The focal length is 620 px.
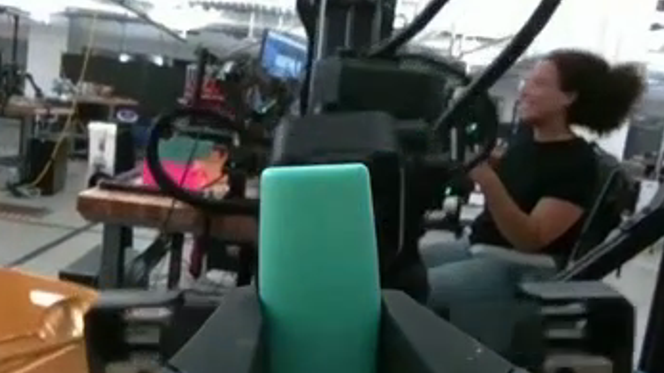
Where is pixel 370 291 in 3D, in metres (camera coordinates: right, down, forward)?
(0.006, 0.016, 0.097)

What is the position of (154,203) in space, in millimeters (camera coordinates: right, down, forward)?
(-481, 47, 1630)

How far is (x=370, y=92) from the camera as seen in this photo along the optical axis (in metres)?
0.277

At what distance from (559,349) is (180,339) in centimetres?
12.2

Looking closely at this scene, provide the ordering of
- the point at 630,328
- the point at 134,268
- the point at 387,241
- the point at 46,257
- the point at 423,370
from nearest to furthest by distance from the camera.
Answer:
the point at 423,370 → the point at 630,328 → the point at 387,241 → the point at 134,268 → the point at 46,257

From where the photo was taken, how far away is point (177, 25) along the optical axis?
5.149 meters

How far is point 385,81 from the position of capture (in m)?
0.280

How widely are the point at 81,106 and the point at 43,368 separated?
5130mm

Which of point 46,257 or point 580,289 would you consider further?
point 46,257

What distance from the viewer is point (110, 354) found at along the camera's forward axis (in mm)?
207

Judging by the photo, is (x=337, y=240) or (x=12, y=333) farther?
(x=12, y=333)

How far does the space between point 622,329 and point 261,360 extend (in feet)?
0.508

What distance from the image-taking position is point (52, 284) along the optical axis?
22.34 inches

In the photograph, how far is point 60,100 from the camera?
5119mm

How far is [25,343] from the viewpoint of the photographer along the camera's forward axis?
0.522 metres

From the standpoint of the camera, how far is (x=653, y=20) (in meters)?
4.680

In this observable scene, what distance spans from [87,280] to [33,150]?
3.735m

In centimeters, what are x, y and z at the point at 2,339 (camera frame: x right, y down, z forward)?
(-30.8, 14.3, 54.4)

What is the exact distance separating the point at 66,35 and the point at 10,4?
508mm

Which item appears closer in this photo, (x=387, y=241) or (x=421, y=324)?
(x=421, y=324)

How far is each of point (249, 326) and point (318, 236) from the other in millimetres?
18

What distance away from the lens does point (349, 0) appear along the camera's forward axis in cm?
42.9

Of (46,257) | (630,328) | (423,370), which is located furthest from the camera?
(46,257)
